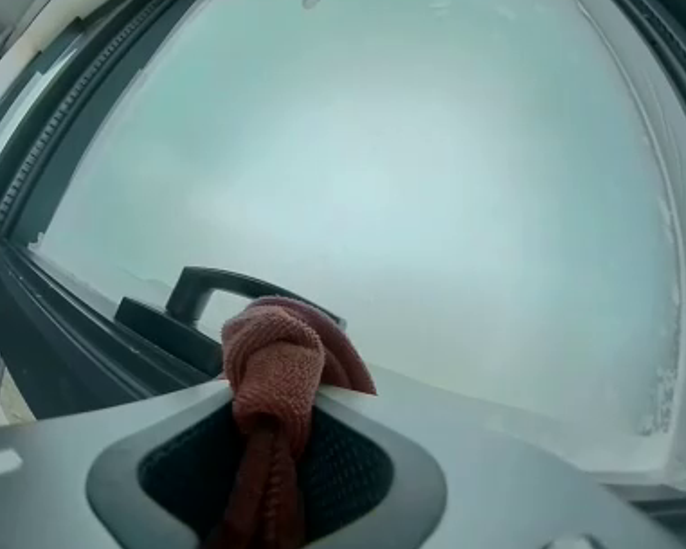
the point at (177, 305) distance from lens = 16cm.
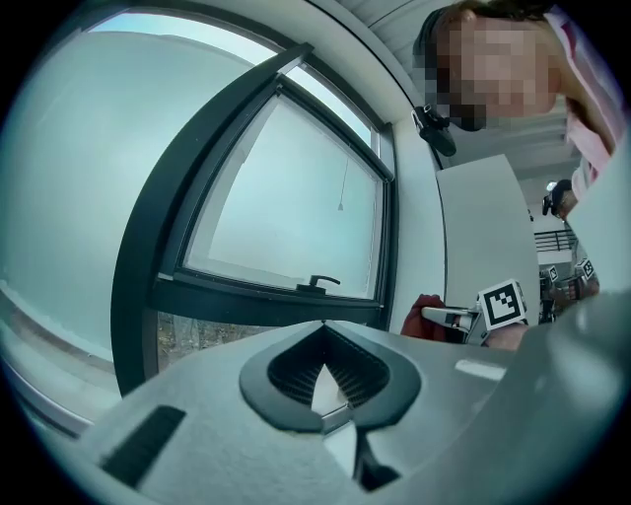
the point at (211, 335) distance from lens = 32cm.
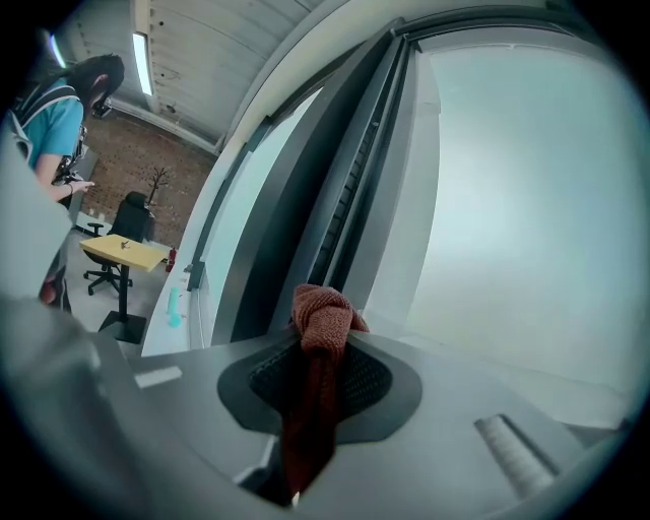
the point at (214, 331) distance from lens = 16cm.
